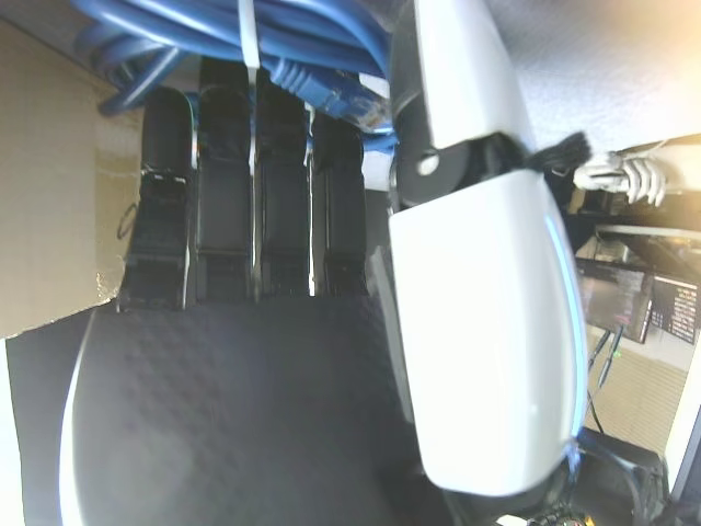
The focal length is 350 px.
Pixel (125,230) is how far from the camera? Roughly 23.2 centimetres from the viewpoint.
